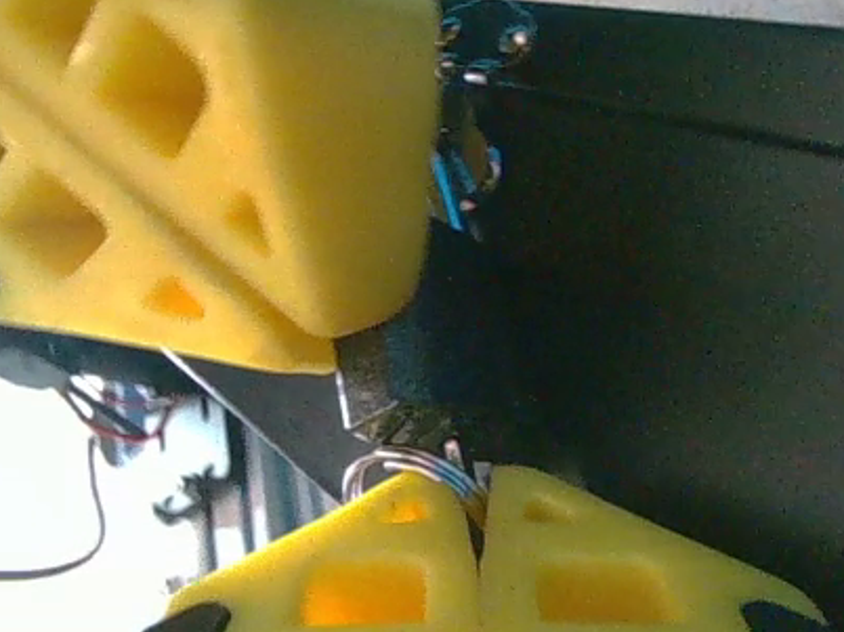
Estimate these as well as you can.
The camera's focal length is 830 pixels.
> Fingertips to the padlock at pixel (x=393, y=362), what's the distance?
2.1 cm
